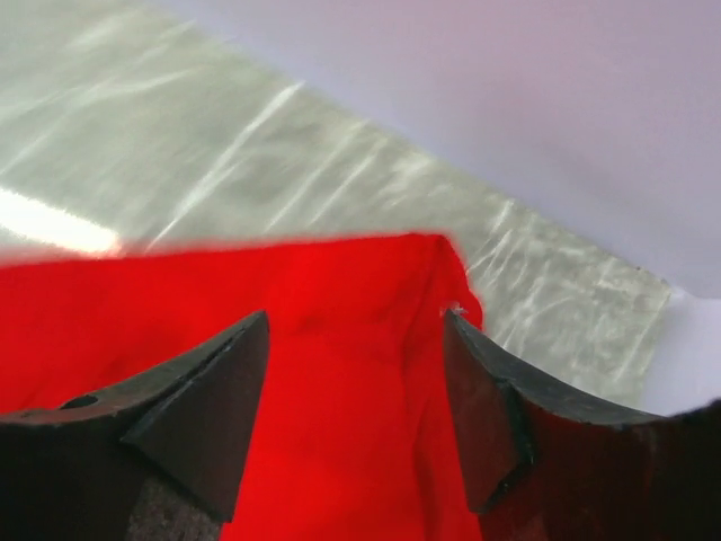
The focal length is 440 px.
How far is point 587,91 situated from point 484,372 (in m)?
0.151

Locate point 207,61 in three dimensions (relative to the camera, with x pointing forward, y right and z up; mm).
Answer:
(247, -91, 116)

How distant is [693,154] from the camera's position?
20.1 centimetres

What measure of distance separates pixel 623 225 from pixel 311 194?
0.668ft

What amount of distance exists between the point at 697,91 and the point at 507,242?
0.490 feet

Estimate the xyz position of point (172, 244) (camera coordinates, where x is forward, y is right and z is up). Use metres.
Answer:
(0.240, -0.107, 0.013)

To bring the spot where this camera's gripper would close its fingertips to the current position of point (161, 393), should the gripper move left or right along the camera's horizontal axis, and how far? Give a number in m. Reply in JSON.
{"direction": "left", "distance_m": 0.033}

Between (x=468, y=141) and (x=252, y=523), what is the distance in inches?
9.84

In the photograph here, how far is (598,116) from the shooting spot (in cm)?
19.9

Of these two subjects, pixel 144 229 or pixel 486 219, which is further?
pixel 486 219

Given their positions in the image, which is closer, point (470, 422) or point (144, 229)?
point (470, 422)

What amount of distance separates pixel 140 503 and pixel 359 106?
0.798ft

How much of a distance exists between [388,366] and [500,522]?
18.8 centimetres

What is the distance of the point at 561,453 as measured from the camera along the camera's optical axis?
0.182ft

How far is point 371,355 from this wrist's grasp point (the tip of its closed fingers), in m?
0.122

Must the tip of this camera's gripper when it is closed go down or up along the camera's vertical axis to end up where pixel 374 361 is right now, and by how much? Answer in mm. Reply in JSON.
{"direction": "down", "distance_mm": 37}

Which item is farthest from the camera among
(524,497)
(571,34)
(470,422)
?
(571,34)

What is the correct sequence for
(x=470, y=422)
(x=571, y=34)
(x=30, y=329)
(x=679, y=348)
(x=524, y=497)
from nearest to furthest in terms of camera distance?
(x=524, y=497) → (x=470, y=422) → (x=571, y=34) → (x=30, y=329) → (x=679, y=348)

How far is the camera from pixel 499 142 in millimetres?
251

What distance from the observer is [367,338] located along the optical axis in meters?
0.266

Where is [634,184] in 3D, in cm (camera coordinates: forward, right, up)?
(23.9, 14.4, 4.6)

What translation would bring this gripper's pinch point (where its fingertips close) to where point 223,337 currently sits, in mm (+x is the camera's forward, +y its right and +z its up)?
(-30, -34, 0)

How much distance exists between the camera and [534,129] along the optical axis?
0.226 metres

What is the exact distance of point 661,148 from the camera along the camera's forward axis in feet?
0.669

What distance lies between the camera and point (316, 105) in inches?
10.44

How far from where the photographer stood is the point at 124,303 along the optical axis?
8.90 inches

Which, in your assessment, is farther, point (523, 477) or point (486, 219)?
point (486, 219)
